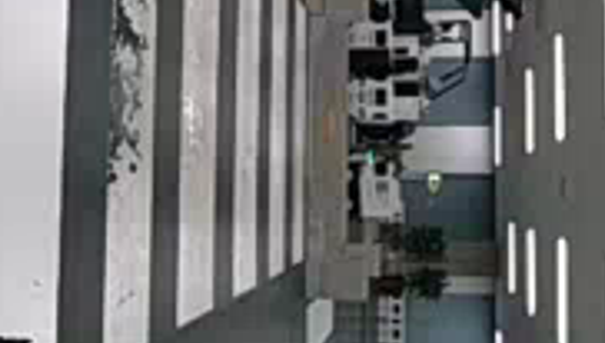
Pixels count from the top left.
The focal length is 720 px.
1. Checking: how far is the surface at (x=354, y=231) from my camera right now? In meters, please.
roughly 9.80 metres
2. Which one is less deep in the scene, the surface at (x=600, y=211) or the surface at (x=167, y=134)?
the surface at (x=167, y=134)
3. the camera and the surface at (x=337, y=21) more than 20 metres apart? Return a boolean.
false
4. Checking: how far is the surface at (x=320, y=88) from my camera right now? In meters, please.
roughly 7.14 metres
